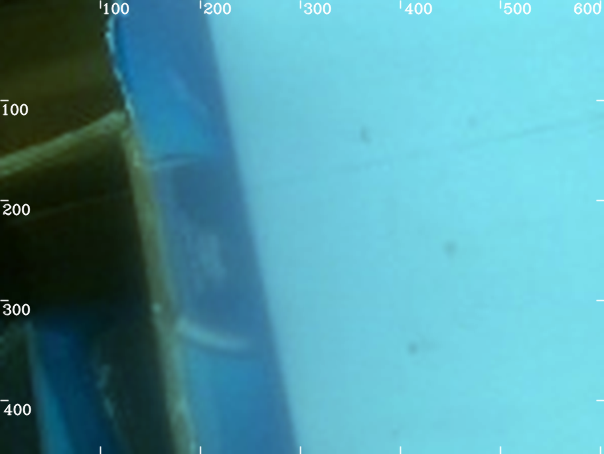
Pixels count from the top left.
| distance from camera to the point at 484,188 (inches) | 13.6 |
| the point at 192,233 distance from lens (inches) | 8.9 |
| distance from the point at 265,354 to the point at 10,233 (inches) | 4.4 |
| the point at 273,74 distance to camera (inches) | 13.9 |
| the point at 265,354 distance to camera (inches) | 12.6 |
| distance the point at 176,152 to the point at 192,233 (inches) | 0.8 |
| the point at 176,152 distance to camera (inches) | 9.0 |
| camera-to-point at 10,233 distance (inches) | 13.7 |
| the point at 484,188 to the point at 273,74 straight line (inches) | 3.7 |
